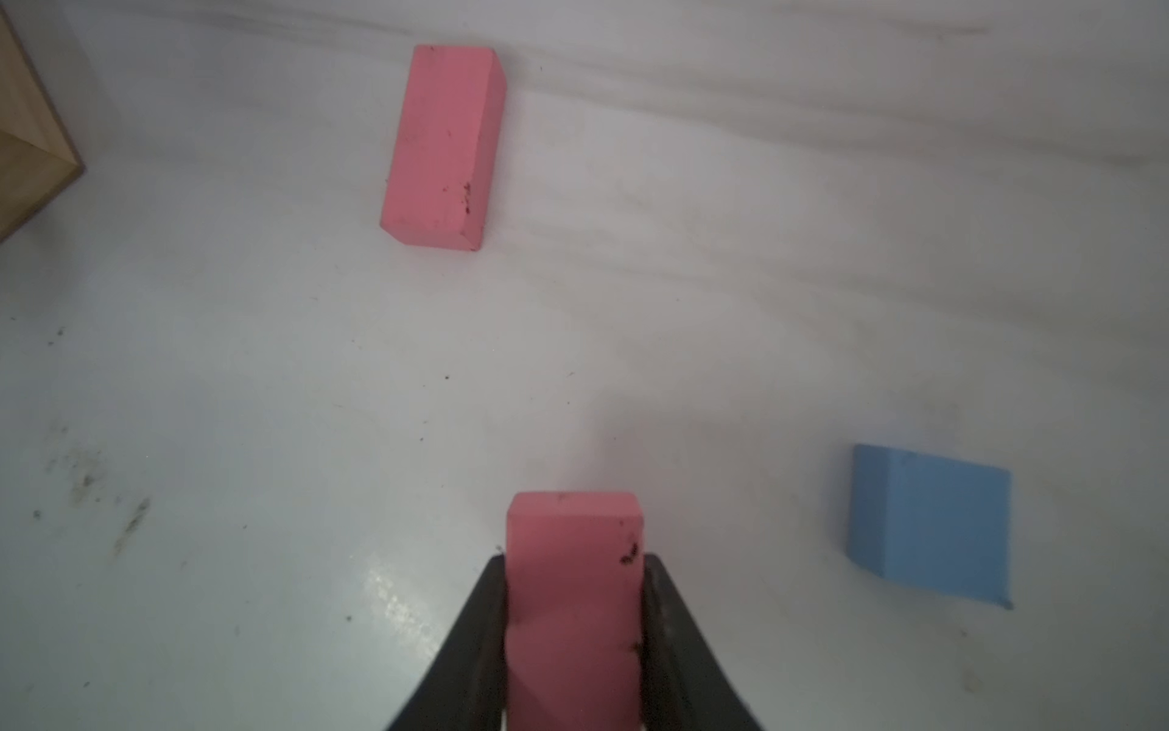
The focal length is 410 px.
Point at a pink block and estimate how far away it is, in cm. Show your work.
Position in the image: (456, 87)
Edge pixels: (397, 137), (495, 154)
Size in pixels = sqrt((495 - 397)^2 + (154 - 137)^2) = 99 px
Physical size: about 3.1 cm
Distance = focal length * physical size / size in pixels = 410 * 3.1 / 99 = 12.8 cm
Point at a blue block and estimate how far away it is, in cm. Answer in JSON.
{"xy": [931, 506], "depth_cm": 10.4}
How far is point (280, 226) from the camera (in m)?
0.149
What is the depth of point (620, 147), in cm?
14.0
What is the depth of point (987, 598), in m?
0.100
